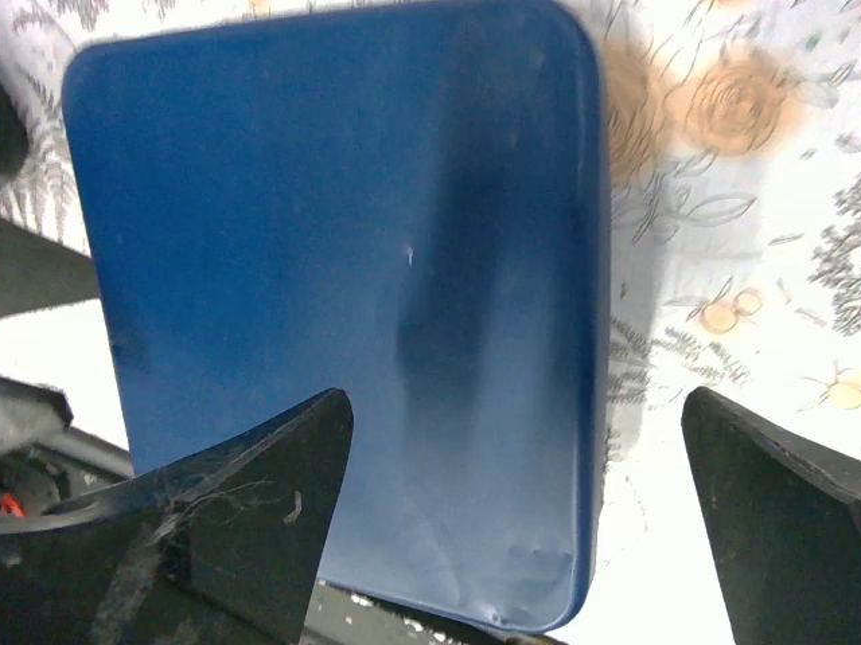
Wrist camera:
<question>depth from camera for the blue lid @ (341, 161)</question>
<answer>16.5 cm.</answer>
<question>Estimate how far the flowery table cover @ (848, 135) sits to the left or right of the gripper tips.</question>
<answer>9.6 cm right.</answer>
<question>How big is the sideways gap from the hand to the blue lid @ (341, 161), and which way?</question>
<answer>5.0 cm left.</answer>
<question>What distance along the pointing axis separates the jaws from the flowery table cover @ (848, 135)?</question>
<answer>6.9 cm.</answer>
